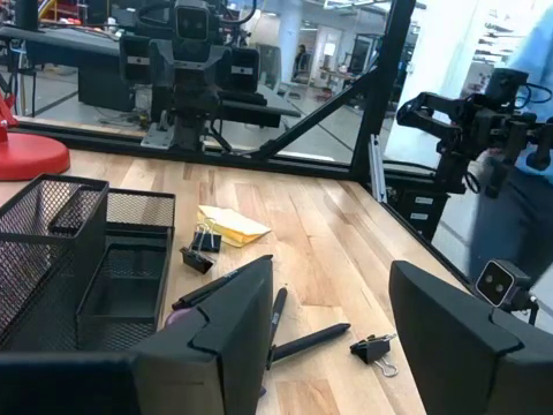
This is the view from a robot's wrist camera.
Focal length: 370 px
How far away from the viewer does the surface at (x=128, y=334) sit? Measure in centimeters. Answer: It's roughly 26.8 cm from the lens.
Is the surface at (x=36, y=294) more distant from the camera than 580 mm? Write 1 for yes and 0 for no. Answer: 0
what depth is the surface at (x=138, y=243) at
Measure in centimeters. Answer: Roughly 36.4 cm.
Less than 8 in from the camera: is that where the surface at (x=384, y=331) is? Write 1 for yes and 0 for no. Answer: 0
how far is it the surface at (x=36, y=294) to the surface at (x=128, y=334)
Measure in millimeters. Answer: I get 68 mm.
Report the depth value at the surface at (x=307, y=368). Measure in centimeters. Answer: Maybe 30.1 cm.
